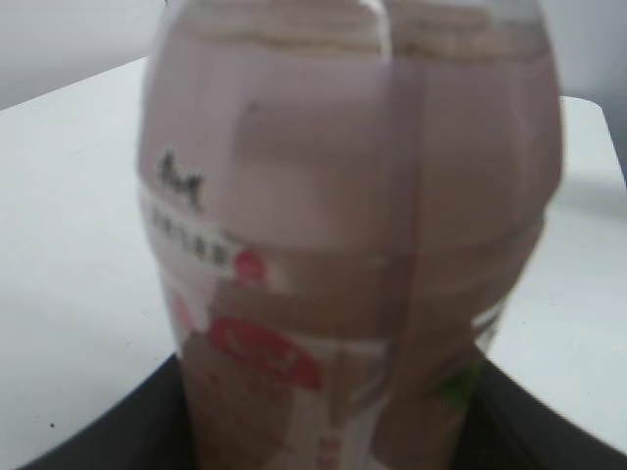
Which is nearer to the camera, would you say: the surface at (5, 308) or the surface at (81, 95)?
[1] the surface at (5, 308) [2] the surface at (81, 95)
1
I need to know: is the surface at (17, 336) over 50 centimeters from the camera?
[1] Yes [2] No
2
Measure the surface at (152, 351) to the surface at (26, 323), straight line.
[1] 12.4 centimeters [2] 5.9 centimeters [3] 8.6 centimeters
2
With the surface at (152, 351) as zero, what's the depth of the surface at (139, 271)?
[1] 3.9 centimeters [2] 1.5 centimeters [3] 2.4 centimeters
1
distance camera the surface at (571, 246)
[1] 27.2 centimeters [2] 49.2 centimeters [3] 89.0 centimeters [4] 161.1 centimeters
1
